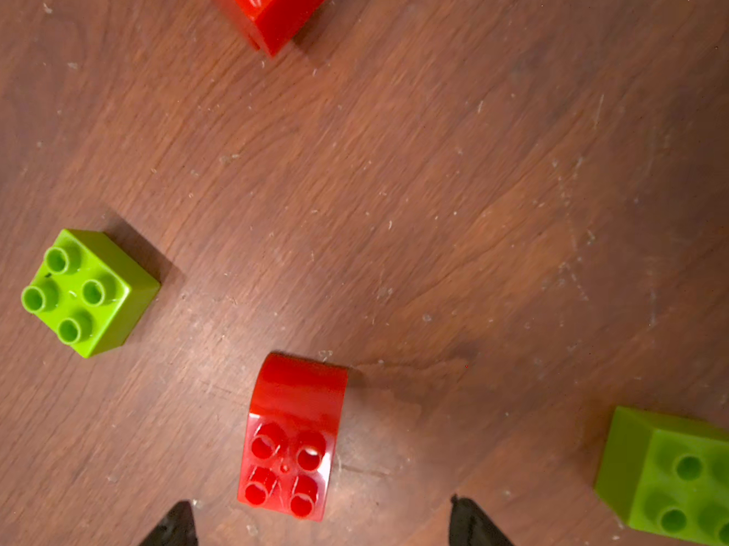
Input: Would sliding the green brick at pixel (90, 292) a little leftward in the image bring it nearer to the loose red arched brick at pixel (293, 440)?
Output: no
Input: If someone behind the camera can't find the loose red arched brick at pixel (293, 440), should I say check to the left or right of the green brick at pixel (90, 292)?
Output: right
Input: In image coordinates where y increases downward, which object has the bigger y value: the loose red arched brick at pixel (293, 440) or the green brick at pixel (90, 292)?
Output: the loose red arched brick
